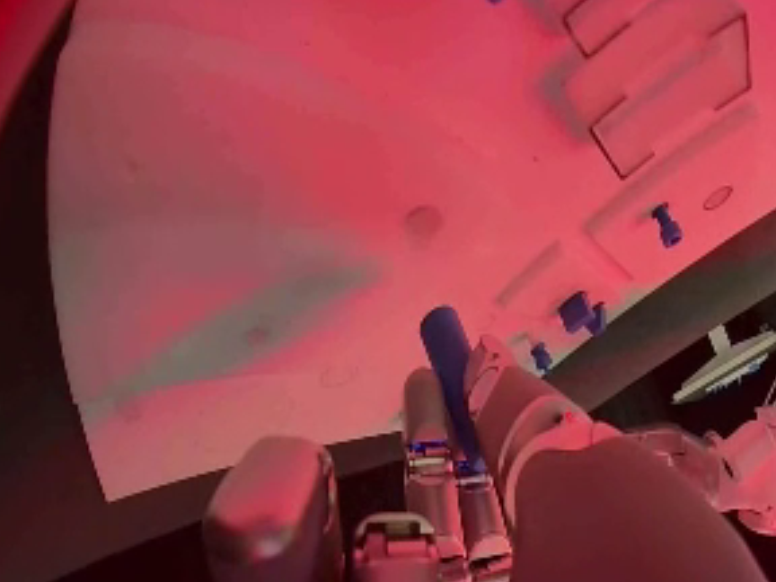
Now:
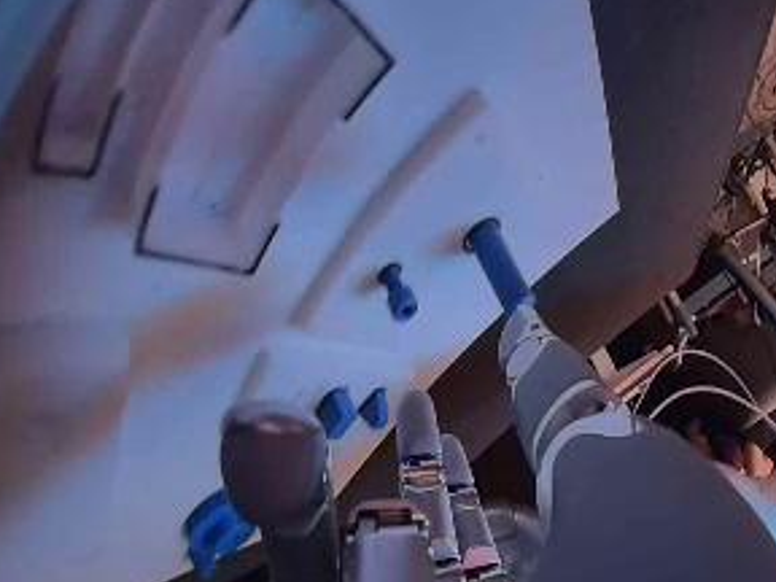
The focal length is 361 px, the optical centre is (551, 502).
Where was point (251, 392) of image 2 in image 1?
[525, 280]
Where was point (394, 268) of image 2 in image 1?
[665, 207]
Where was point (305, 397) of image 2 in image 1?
[559, 293]
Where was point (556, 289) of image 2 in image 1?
[727, 256]
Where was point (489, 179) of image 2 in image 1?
[737, 161]
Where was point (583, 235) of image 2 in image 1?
[766, 213]
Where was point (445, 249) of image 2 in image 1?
[693, 203]
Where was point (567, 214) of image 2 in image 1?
[763, 194]
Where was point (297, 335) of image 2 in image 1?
[584, 239]
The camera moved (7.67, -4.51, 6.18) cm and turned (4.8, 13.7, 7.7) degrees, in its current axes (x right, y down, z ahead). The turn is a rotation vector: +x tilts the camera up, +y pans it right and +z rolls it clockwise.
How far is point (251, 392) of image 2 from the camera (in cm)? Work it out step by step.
Match in image 1: (525, 280)
Lens distortion: too large to triangulate
Depth ≈ 14.4 cm
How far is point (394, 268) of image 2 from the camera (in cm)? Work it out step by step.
Match in image 1: (665, 207)
Lens distortion: too large to triangulate
Depth ≈ 14.7 cm
